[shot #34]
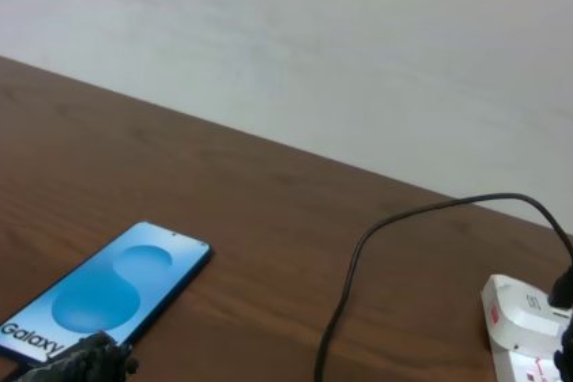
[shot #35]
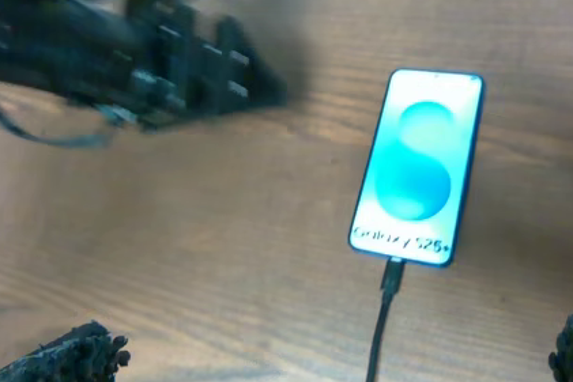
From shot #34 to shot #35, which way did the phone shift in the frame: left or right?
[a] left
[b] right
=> b
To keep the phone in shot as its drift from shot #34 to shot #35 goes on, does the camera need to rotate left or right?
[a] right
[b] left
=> a
